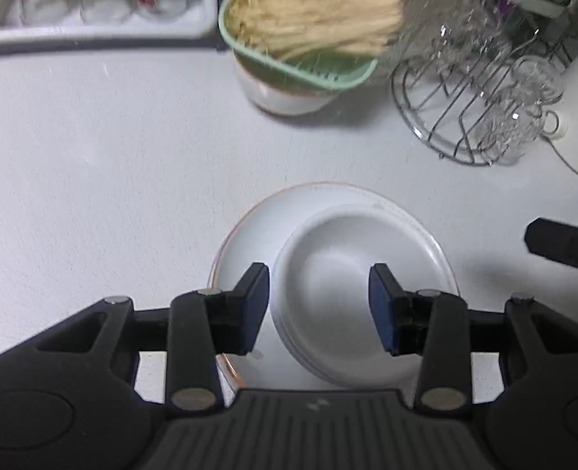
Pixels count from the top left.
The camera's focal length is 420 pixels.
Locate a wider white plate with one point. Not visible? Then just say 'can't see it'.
<247, 233>

